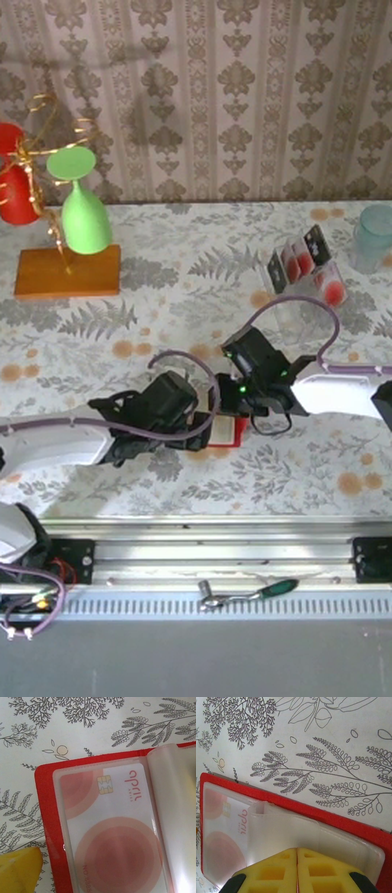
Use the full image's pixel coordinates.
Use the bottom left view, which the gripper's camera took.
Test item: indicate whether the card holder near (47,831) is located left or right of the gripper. left
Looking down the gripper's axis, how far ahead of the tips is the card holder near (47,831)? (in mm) roughly 13 mm
